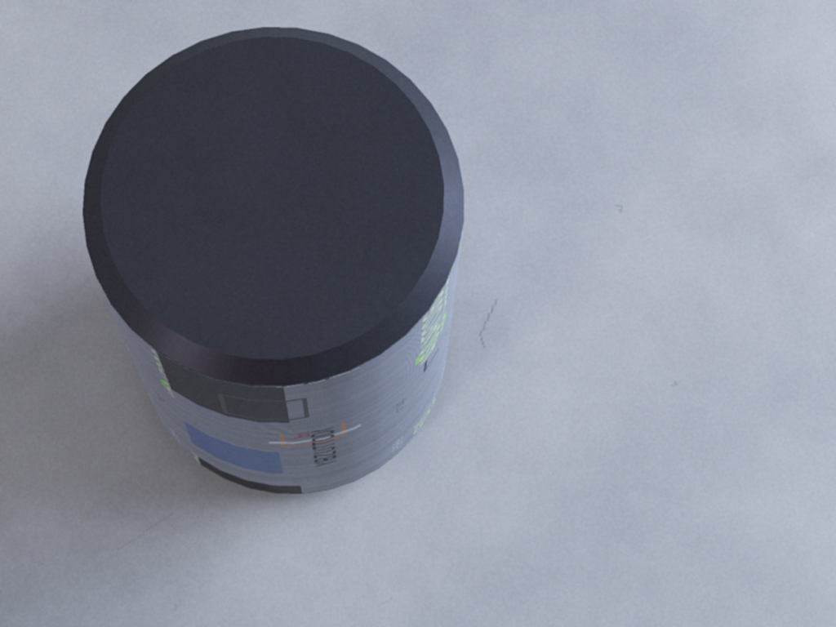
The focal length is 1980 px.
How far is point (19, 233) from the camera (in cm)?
49.2
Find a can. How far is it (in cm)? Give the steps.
Location: (280, 253)
Endpoints: (120, 330), (462, 179)
Size in pixels = √((462 - 120)² + (330 - 179)²) = 374 px
Real size ≈ 7.3 cm
Distance from the camera = focal length · real size / size in pixels = 1980 · 7.3 / 374 = 38.6 cm
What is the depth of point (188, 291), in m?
0.374
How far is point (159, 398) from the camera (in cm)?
43.0
